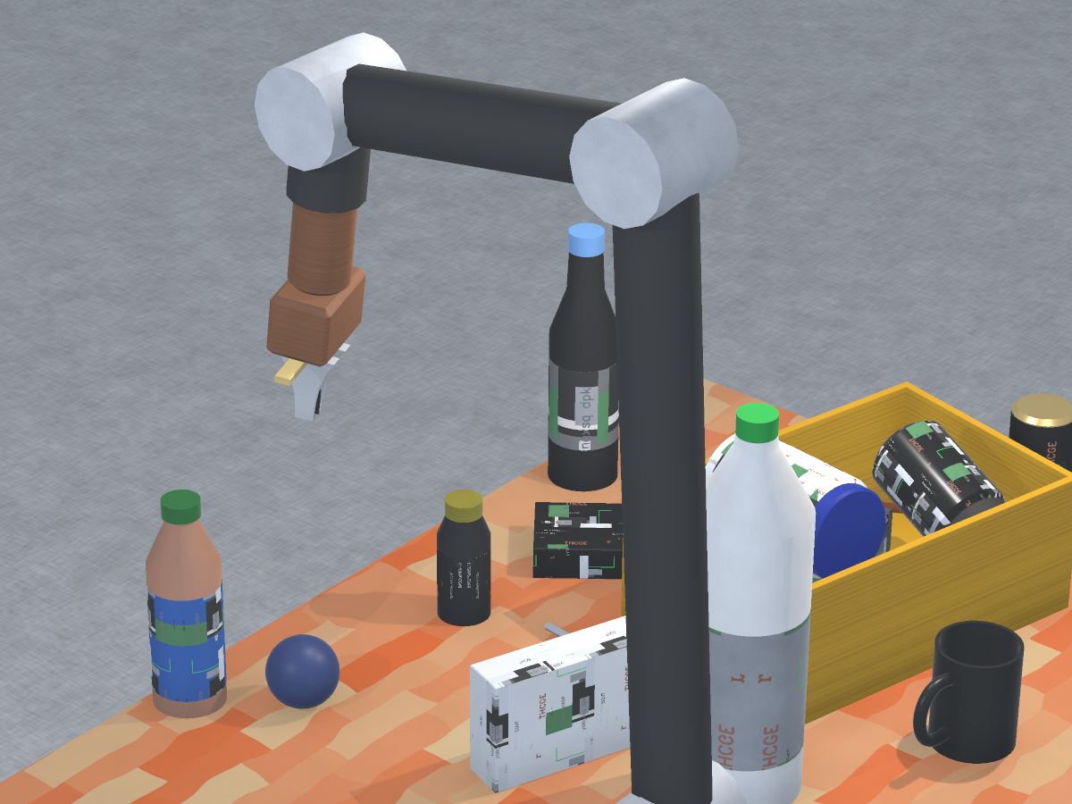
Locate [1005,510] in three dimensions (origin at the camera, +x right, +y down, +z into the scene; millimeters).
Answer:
(363, 84, 2660)

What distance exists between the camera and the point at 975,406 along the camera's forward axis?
14.692 feet

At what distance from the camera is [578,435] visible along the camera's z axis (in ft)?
9.491

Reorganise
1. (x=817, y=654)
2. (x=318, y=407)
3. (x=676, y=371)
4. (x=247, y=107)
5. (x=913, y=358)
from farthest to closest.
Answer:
1. (x=247, y=107)
2. (x=913, y=358)
3. (x=817, y=654)
4. (x=318, y=407)
5. (x=676, y=371)

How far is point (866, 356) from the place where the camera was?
4.597m

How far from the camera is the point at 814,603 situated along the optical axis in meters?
2.560

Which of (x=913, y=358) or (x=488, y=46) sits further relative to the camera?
(x=488, y=46)

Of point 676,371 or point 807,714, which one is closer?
point 676,371

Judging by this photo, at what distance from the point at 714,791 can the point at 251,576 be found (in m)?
1.833

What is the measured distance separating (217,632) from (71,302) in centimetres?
219.1

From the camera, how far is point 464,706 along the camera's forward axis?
262.8cm

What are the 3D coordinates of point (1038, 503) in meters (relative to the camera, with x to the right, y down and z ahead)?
(0.392, 0.079, 2.682)

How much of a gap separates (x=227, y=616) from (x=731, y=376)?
2.841ft

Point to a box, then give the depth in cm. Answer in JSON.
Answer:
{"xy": [549, 706], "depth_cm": 251.7}

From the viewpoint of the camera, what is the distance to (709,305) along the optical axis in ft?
15.516

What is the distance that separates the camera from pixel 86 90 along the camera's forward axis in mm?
5368

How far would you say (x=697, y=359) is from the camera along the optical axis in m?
2.159

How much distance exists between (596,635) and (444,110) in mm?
517
